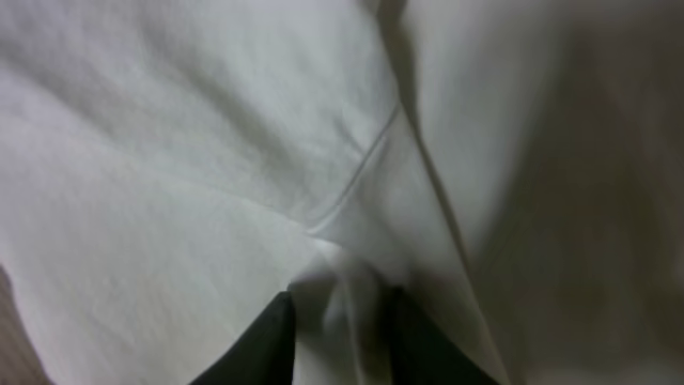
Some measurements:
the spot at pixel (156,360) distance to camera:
4.0 in.
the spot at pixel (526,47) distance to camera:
3.4 in.
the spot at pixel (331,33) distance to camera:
3.2 in.
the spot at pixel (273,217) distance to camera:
3.5 in.
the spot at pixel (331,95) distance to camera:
3.4 in.
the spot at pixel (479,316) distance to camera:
3.7 in.
